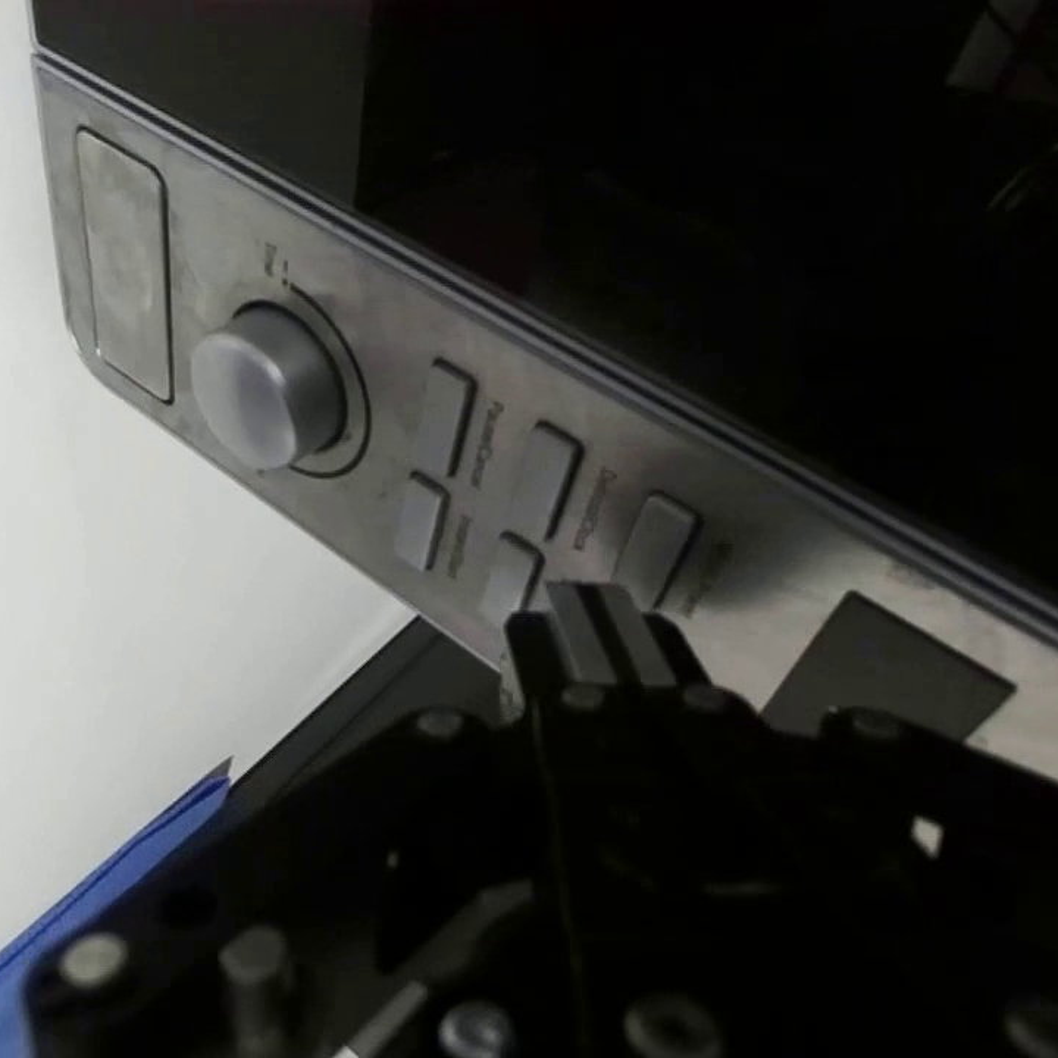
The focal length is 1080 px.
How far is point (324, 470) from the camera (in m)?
0.210
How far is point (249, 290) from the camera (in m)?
0.196
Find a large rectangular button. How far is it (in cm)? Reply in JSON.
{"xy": [121, 185], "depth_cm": 20.6}
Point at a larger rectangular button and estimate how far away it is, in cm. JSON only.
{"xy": [553, 453], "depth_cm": 16.7}
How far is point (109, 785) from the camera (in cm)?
41.8
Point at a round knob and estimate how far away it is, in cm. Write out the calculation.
Position in the image: (265, 379)
Edges: (225, 328), (313, 451)
Size in pixels = √((313 - 225)² + (451 - 328)²) = 151 px
True size ≈ 2.7 cm
Distance = focal length × true size / size in pixels = 1080 × 2.7 / 151 = 19.3 cm
